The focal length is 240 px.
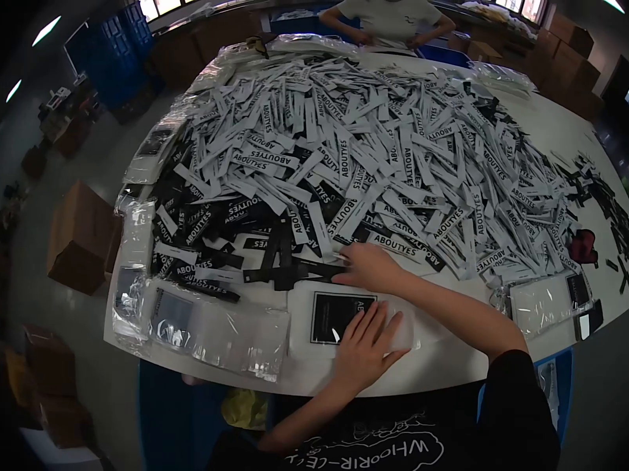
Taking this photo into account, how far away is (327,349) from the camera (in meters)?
0.355

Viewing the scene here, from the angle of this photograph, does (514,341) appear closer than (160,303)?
Yes

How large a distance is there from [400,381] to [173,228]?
52.2cm

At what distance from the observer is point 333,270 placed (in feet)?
1.422

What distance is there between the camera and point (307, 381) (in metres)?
0.347

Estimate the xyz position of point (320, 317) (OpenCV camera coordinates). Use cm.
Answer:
(0.8, 13.2, 37.4)

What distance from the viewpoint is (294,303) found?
39.7 centimetres

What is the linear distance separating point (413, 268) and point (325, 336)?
211 millimetres

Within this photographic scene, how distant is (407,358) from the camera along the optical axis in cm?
33.9

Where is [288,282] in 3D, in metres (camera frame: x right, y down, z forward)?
(-0.045, 0.082, 0.414)

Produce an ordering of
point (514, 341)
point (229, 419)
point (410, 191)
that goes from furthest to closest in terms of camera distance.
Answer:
point (229, 419) > point (410, 191) > point (514, 341)

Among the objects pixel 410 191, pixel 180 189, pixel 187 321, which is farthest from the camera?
pixel 180 189

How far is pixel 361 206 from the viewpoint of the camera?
0.445 m

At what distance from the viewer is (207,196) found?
0.472 m

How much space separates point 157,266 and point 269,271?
0.854 feet

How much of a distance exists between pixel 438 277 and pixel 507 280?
6.19 inches

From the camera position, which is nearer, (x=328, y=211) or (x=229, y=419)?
(x=328, y=211)

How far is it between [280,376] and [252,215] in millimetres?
308

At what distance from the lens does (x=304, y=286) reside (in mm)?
402

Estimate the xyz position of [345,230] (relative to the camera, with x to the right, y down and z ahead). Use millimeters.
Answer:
(59, -9, 451)

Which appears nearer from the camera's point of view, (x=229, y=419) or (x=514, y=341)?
(x=514, y=341)

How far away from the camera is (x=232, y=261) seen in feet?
1.453

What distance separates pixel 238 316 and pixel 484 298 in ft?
1.512
